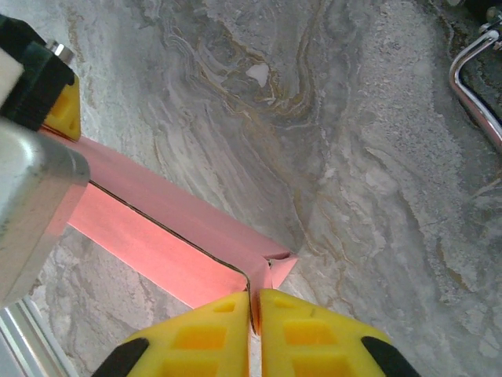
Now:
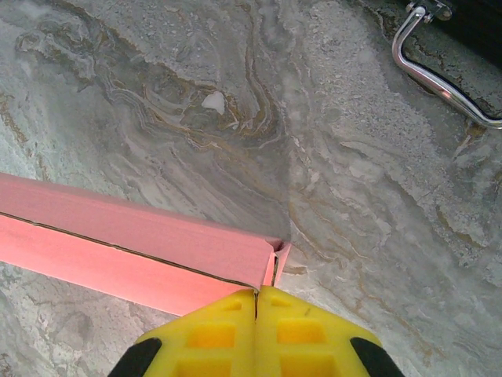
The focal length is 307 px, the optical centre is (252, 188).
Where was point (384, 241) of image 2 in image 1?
[375, 253]
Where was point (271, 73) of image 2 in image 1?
[321, 59]
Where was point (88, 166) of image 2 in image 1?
[128, 101]
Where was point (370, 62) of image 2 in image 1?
[424, 75]
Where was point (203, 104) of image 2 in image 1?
[247, 72]
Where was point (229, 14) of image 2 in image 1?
out of view
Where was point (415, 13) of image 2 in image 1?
[487, 36]
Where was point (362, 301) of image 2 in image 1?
[334, 301]
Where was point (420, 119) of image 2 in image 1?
[454, 148]
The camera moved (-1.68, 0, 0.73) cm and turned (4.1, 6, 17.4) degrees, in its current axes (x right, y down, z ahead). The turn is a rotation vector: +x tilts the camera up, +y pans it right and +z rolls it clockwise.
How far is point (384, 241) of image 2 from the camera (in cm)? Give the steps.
In image 1: (375, 253)
Lens distortion: small
With the camera's turn undone = (375, 253) rotated by (-4.1, -6, -17.4) degrees = (357, 239)
Shift in x = 357 - 384 = -27 px
Pixels from centre = 357 - 252 = 105 px
Depth = (focal length · move right - pixels from centre · move ahead) / shift = (307 · (-1.68) - 105 · 0.73) / (-27) = (-515.76 - 76.65) / (-27) = -592.41 / (-27) = 21.9 cm
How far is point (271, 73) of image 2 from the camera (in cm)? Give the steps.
In image 1: (321, 59)
Lens distortion: small
With the camera's turn undone = (321, 59) rotated by (-4.1, -6, -17.4) degrees = (250, 76)
Shift in x = 250 - 271 = -21 px
Pixels from centre = 250 - 252 = -2 px
Depth = (focal length · move right - pixels from centre · move ahead) / shift = (307 · (-1.68) - (-2) · 0.73) / (-21) = (-515.76 - (-1.46)) / (-21) = -514.3 / (-21) = 24.5 cm
